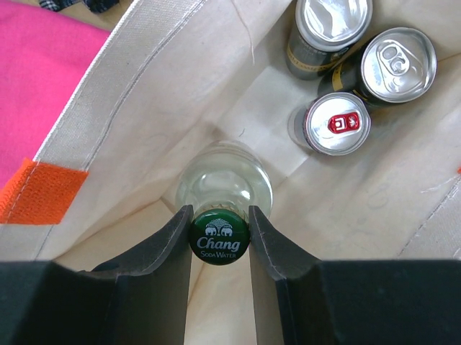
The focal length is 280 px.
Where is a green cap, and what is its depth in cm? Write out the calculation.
Position in the image: (219, 237)
Edges: (189, 236), (249, 236)
Size in the image = 249 − 189 = 60 px
Physical size ≈ 2.1 cm
Depth = focal length × physical size / size in the image = 280 × 2.1 / 60 = 9.8 cm
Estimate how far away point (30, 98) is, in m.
0.355
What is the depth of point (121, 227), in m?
0.290
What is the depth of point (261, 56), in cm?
31.8
